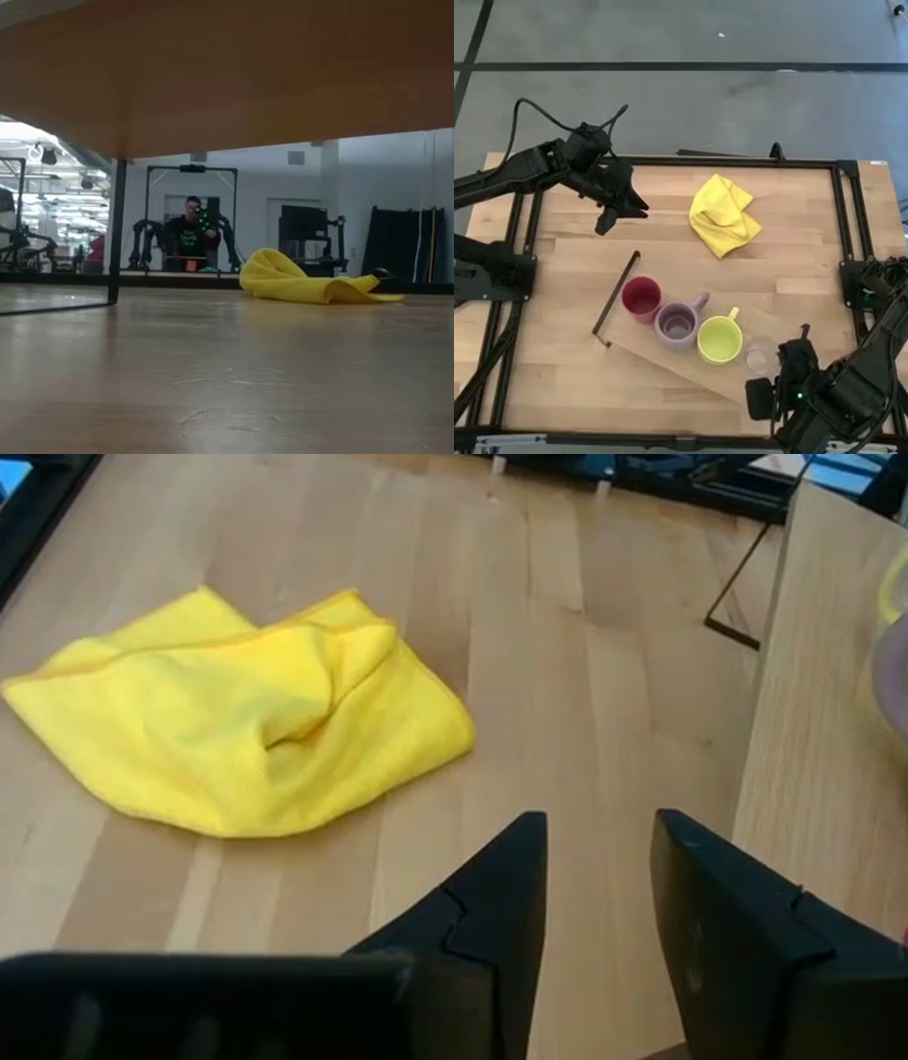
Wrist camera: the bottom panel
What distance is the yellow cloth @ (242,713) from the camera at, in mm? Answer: 333 millimetres.
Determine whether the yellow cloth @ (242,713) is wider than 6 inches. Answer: Yes.
